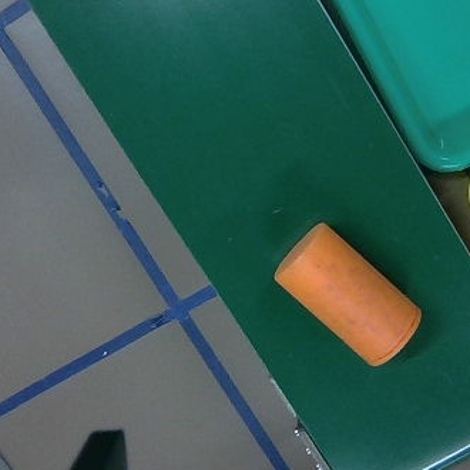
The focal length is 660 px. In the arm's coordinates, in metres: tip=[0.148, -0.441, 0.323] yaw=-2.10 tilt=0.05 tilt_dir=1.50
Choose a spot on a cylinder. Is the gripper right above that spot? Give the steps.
Cylinder: at (324, 274)
Going straight down, the gripper lands at: (314, 255)
Error right in the picture ~ 0.006 m
Error up in the picture ~ -0.012 m
Picture right, in the arm's axes = (cos(yaw), sin(yaw)) = (cos(-2.10), sin(-2.10)) = (-0.505, -0.863)
Picture up, in the arm's axes = (-sin(yaw), cos(yaw)) = (0.863, -0.505)
Move = error right * picture right + error up * picture up = 0.006 * (-0.505, -0.863) + (-0.012) * (0.863, -0.505) = (-0.013, 0.001) m
Target = tip + move = (0.148, -0.441) + (-0.013, 0.001) = (0.135, -0.440) m
Length of the move = sqrt((-0.013)**2 + 0.001**2) = 0.013 m
Lined up (within 0.02 m)? 0.013 < 0.02, so yes
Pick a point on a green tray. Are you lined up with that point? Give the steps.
Green tray: at (207, 53)
Going straight down, the gripper lands at: (314, 255)
Error right in the picture ~ -0.064 m
Error up in the picture ~ 0.122 m
Picture right, in the arm's axes = (cos(yaw), sin(yaw)) = (cos(-2.10), sin(-2.10)) = (-0.505, -0.863)
Picture up, in the arm's axes = (-sin(yaw), cos(yaw)) = (0.863, -0.505)
Move = error right * picture right + error up * picture up = -0.064 * (-0.505, -0.863) + 0.122 * (0.863, -0.505) = (0.138, -0.006) m
Target = tip + move = (0.148, -0.441) + (0.138, -0.006) = (0.286, -0.447) m
Length of the move = sqrt(0.138**2 + (-0.006)**2) = 0.138 m
Lined up (within 0.02 m)? 0.138 >= 0.02, so no
